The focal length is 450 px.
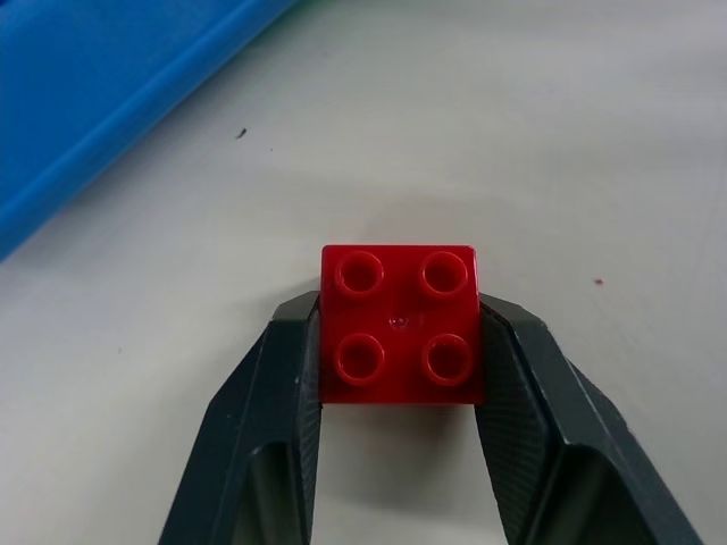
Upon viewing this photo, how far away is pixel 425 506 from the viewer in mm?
92

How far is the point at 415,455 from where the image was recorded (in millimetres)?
94

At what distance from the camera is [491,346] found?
8.4cm

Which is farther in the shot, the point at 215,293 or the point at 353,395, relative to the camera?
the point at 215,293

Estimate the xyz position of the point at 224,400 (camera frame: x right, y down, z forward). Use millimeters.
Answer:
(-21, 19, 68)

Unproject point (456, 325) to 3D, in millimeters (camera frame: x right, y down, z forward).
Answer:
(19, 10, 91)

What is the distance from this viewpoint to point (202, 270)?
0.395 feet

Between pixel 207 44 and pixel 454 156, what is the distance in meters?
0.072

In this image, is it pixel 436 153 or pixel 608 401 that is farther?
pixel 436 153

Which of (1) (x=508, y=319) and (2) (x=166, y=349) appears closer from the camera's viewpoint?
(1) (x=508, y=319)

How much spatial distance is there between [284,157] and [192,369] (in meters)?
0.064

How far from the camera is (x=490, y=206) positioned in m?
0.119

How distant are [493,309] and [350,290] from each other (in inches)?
1.13

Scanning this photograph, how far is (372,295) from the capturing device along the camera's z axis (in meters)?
0.091

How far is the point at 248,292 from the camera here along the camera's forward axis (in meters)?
0.114

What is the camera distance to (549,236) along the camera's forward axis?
0.116 m

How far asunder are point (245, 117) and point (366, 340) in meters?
0.086

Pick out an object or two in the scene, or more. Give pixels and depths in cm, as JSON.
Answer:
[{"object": "red block", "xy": [398, 328], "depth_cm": 9.0}]
